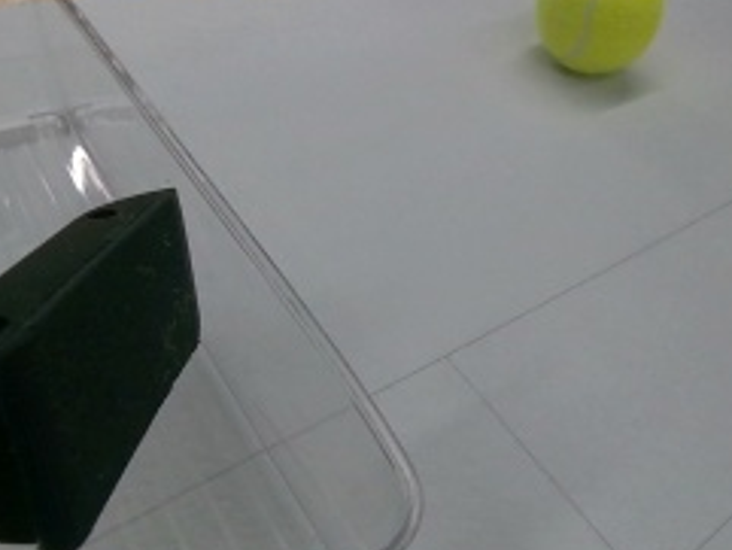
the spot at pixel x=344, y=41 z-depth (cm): 36.1
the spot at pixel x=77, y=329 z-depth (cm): 7.3
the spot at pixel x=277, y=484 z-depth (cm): 18.5
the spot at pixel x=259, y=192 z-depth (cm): 26.9
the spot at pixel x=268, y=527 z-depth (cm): 17.7
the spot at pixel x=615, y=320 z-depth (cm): 23.2
